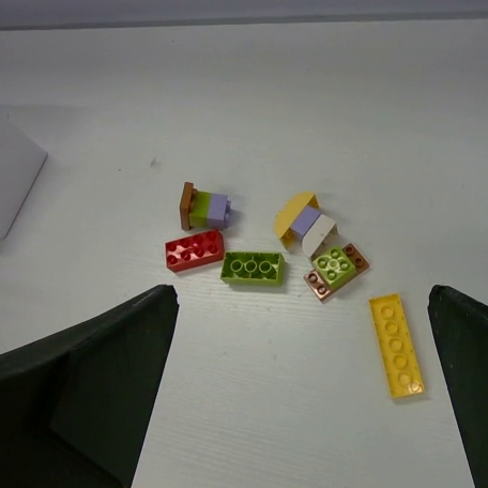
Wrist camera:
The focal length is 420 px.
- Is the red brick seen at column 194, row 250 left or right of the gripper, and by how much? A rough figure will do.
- Approximately 0.12 m to the left.
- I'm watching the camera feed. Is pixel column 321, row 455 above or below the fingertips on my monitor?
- In the image, pixel column 321, row 455 is below the fingertips.
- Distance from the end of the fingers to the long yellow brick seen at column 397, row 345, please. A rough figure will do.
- The gap is 0.28 m.
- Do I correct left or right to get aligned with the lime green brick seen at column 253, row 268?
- That's left.
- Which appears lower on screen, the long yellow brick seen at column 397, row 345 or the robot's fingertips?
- In the photo, the long yellow brick seen at column 397, row 345 appears lower than the robot's fingertips.
